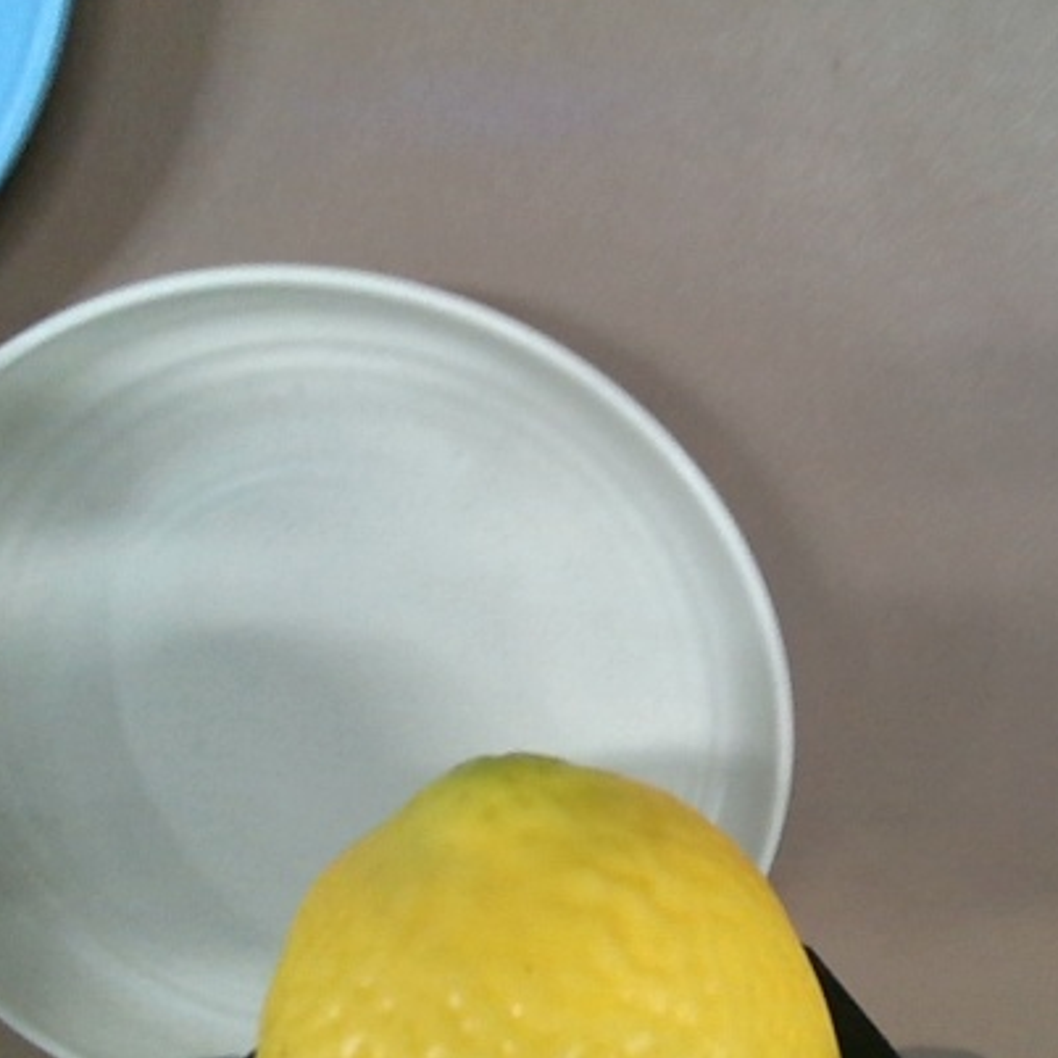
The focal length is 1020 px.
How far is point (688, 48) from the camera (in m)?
0.202
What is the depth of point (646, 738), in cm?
23.2
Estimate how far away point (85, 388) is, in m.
0.202
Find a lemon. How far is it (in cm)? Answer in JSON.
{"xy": [546, 1004], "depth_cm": 9.6}
